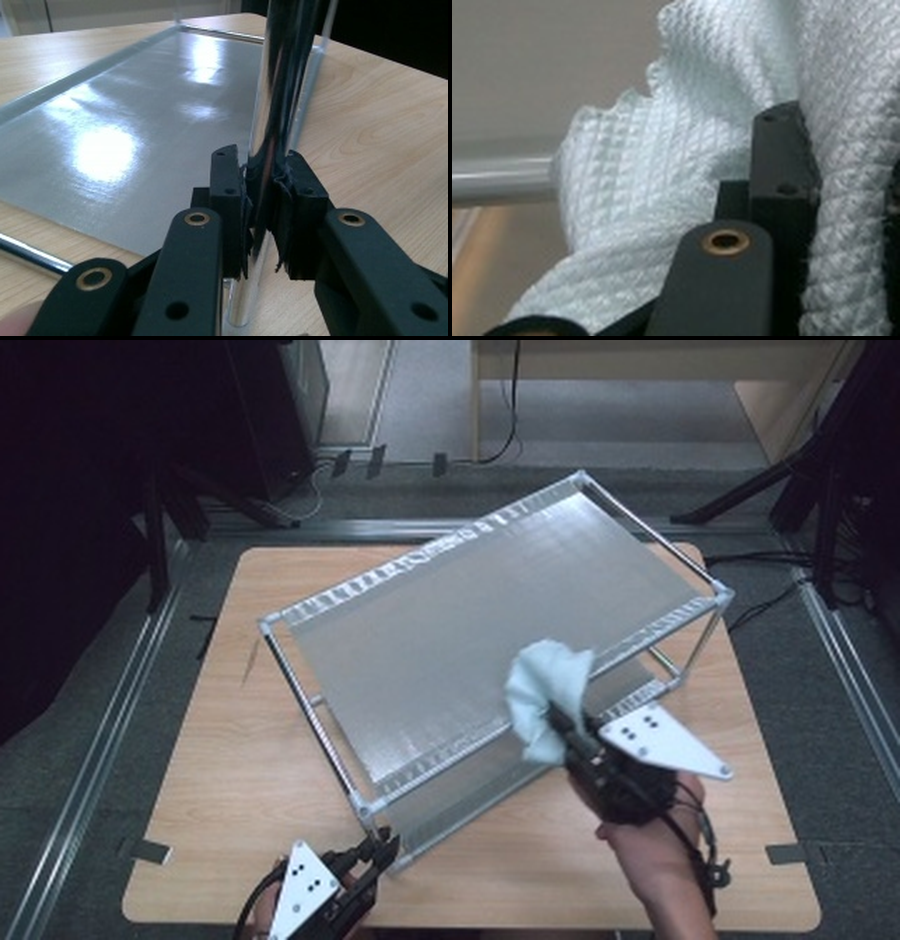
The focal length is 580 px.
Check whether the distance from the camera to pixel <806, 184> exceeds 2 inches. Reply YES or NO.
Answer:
YES
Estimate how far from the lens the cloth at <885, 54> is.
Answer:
3.1 inches
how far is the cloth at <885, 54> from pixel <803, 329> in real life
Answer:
1.6 inches
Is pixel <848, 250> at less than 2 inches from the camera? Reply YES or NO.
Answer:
NO
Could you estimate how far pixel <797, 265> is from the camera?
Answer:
3.2 inches
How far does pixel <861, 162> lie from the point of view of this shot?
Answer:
3.1 inches
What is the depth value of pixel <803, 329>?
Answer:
3.1 inches
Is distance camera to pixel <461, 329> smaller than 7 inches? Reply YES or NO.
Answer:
NO
